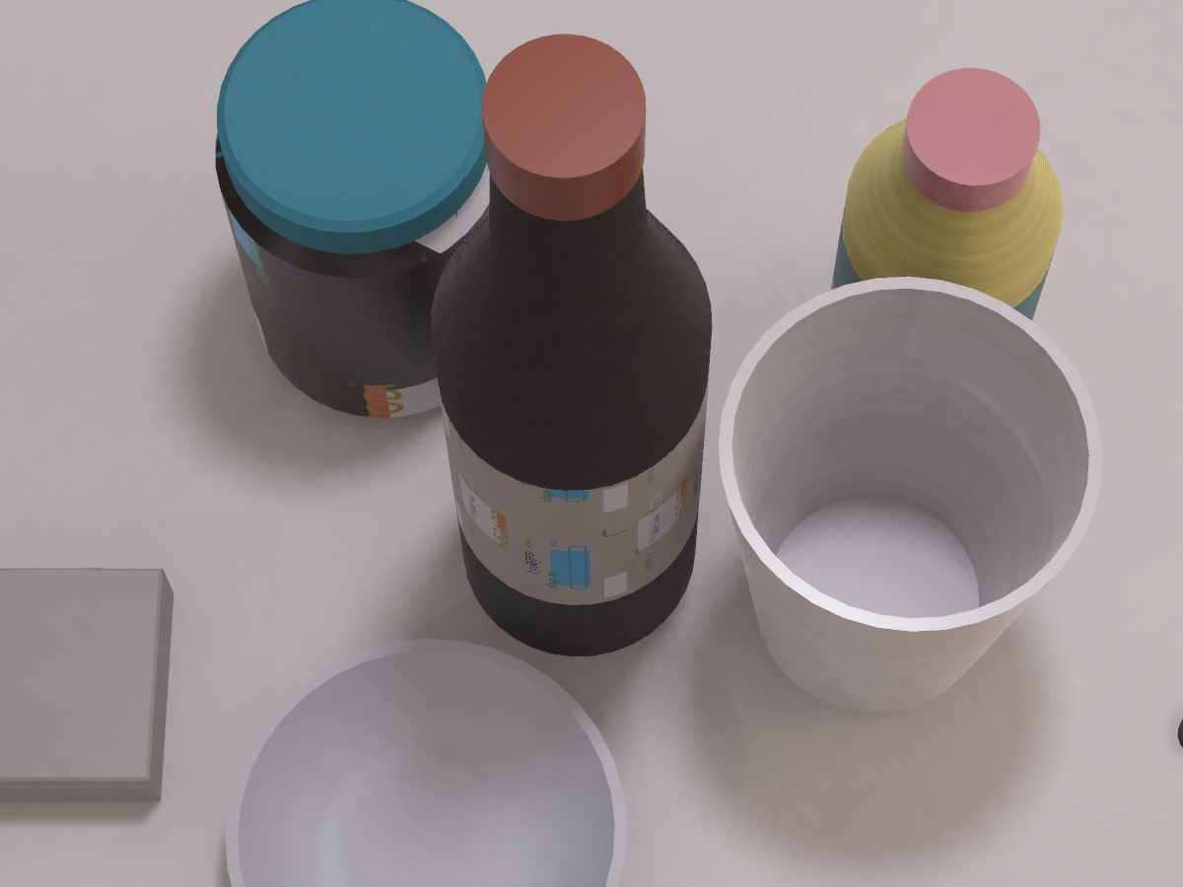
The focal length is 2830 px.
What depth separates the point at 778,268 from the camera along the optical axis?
2.496 feet

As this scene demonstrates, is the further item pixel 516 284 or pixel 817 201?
pixel 817 201

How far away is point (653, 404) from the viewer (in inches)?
23.21

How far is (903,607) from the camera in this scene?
2.361 feet

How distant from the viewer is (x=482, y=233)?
0.574 m

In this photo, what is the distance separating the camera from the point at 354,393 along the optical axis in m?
0.725

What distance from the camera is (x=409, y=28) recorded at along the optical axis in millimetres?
664

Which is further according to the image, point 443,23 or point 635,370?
point 443,23

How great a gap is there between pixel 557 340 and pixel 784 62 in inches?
9.48

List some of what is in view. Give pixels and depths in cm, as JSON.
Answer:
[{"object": "jar", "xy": [352, 191], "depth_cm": 64.8}]

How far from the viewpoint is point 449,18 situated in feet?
2.596

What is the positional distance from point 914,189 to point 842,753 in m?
0.150

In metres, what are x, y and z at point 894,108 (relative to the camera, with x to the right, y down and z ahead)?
(0.083, -0.092, 0.779)

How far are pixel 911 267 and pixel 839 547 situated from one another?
0.097 metres

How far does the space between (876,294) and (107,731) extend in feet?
0.707

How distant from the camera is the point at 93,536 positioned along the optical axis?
0.733 meters

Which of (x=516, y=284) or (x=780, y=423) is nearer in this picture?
(x=516, y=284)

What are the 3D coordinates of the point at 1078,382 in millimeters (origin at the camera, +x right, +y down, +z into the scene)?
(109, -14, 636)
